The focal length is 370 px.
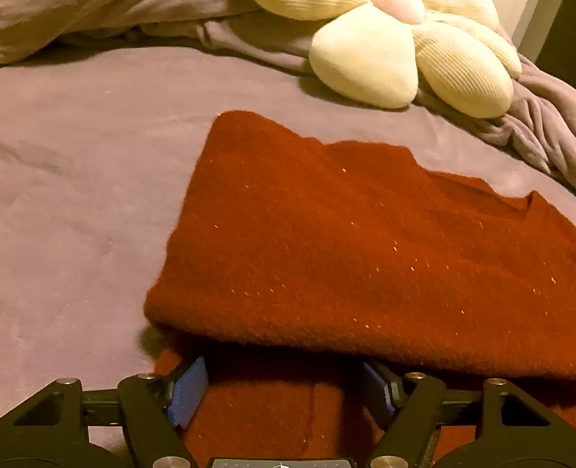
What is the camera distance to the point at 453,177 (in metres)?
0.346

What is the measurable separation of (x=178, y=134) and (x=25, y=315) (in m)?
0.215

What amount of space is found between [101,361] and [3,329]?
6.6 centimetres

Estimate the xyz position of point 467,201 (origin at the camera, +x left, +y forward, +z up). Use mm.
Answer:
(-167, 314, 33)

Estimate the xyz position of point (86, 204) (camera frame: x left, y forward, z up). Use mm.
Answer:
(144, 237, 24)

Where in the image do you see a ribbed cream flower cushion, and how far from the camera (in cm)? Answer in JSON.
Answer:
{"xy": [382, 18], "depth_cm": 48.4}

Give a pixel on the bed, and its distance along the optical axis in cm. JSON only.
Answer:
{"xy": [8, 220], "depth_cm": 20.9}

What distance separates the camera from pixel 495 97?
0.467 m

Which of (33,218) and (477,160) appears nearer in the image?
(33,218)

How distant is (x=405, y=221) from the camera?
0.781 feet

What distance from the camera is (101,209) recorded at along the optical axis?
23.7 centimetres

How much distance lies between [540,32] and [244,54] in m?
3.935

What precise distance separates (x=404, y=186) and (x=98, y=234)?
238 mm

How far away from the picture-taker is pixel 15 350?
148 millimetres

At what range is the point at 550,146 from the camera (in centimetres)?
46.7

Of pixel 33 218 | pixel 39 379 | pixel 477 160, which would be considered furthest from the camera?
pixel 477 160

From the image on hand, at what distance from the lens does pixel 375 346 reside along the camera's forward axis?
0.129 m

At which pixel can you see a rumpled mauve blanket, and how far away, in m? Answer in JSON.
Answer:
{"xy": [47, 8], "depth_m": 0.373}

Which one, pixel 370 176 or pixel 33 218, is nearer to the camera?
pixel 33 218

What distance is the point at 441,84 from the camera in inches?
19.26

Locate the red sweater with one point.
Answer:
(378, 260)
